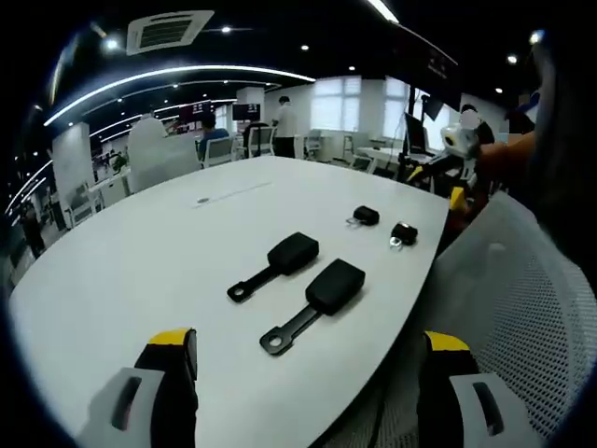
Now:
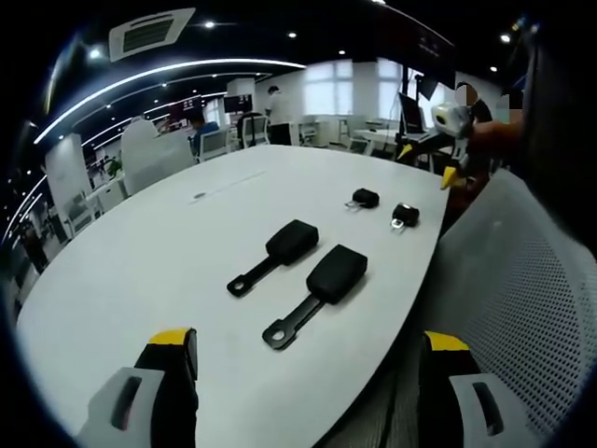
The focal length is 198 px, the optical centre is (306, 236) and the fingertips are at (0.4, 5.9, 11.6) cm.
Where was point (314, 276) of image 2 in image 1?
[313, 288]
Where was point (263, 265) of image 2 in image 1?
[264, 274]
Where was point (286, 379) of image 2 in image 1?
[282, 384]
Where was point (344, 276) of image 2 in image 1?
[342, 290]
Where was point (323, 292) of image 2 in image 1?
[320, 303]
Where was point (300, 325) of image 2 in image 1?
[297, 333]
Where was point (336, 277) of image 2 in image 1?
[334, 290]
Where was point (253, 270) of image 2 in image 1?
[253, 278]
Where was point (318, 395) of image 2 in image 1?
[312, 401]
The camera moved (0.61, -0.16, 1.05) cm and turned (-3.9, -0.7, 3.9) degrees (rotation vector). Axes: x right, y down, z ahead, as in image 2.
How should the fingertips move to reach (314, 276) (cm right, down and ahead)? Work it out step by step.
Same point in image 1: (313, 288)
Lens distortion: small
Corrected for the turn = (313, 288) rotated by (3.9, 0.7, -3.9) degrees = (318, 273)
Disparity in x = 318 - 314 = 4 px, too small to triangulate
Depth ≈ 22.9 cm
Right of the camera ≈ 1.0 cm
Down from the camera ≈ 4.8 cm
Offset = (right, down, depth) - fingertips = (1.0, 4.8, 22.9) - (0.4, 5.9, 11.6) = (0.6, -1.1, 11.3) cm
Between the fingers? no
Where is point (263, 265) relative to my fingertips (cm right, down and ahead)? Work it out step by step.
Same point in image 1: (264, 274)
Lens distortion: small
Corrected for the turn = (264, 274) rotated by (3.9, 0.7, -3.9) degrees = (269, 263)
Disparity in x = 269 - 263 = 6 px, too small to triangulate
Depth ≈ 27.3 cm
Right of the camera ≈ -6.1 cm
Down from the camera ≈ 4.2 cm
Offset = (right, down, depth) - fingertips = (-6.1, 4.2, 27.3) - (0.4, 5.9, 11.6) = (-6.5, -1.7, 15.7) cm
Between the fingers? no
